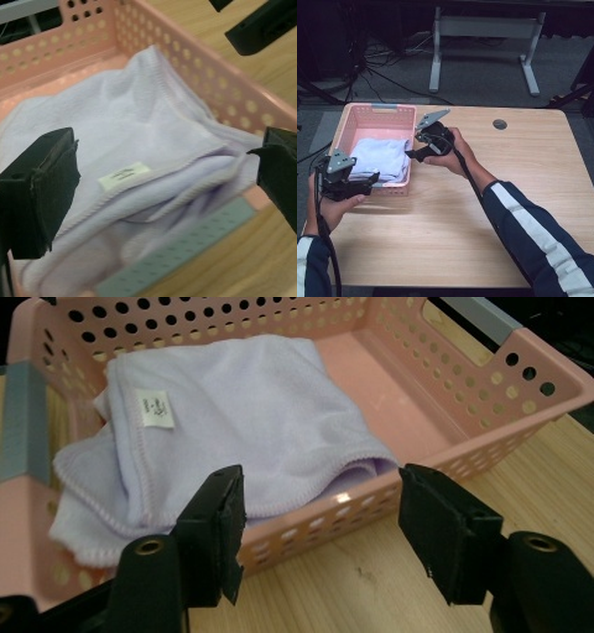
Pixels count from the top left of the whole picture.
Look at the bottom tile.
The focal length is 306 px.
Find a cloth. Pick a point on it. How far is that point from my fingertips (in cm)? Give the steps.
Where the fingertips would meet: pixel (320, 482), depth ≈ 11.2 cm
Cloth: pixel (238, 408), depth ≈ 21.1 cm
Forward = object depth − fingertip depth = 21.1 − 11.2 = 9.9 cm
Right of the fingertips ≈ -4.9 cm
Down from the fingertips ≈ -4.6 cm
Total distance = √(forward² + right² + down²) = √(9.9² + (-4.9)² + (-4.6)²) = 12.0 cm
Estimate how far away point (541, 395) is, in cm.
19.2
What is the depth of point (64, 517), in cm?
12.9
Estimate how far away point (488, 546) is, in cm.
6.7
